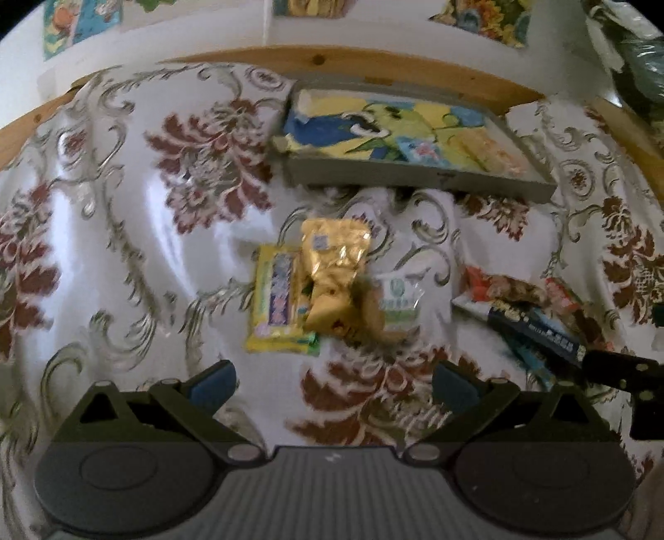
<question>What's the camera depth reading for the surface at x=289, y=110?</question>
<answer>The surface at x=289, y=110 sits about 14.5 inches away.</answer>
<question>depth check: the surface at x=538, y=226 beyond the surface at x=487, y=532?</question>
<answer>yes</answer>
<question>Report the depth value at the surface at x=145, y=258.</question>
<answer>I'd estimate 8.5 inches.</answer>
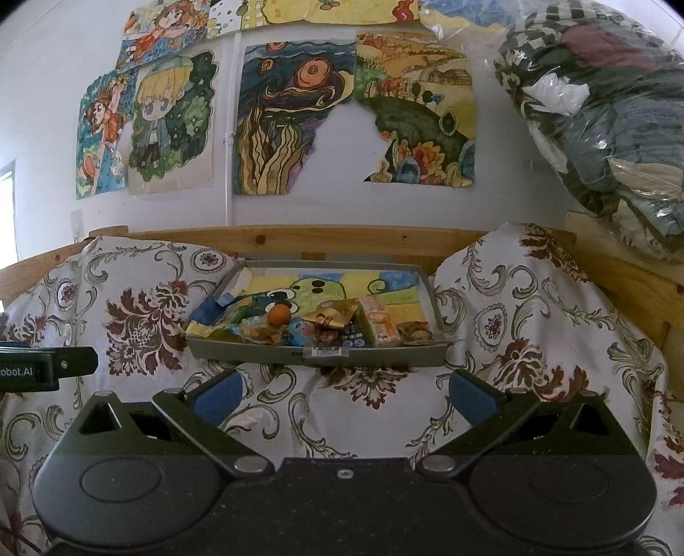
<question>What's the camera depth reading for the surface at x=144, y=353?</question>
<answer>The surface at x=144, y=353 sits about 15.6 inches away.</answer>
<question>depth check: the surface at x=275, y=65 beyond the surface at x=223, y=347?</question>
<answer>yes</answer>
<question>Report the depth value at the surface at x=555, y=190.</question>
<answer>I'd estimate 24.1 inches.</answer>
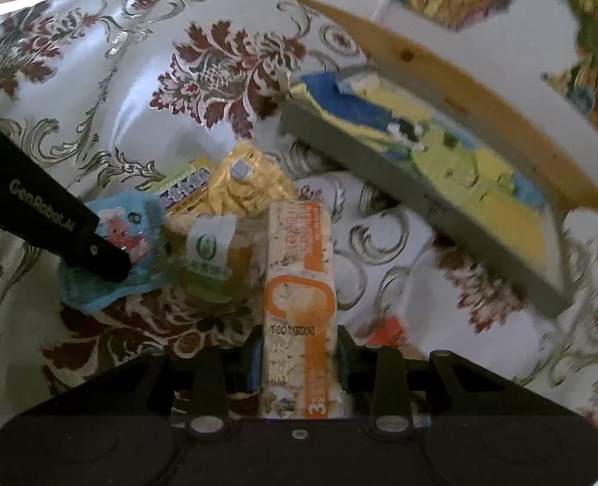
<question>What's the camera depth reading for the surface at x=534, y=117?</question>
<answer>The surface at x=534, y=117 sits about 16.1 inches away.</answer>
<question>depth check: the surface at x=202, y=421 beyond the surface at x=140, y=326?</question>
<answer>no</answer>
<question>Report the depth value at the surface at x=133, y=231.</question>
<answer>I'd estimate 6.7 inches.</answer>
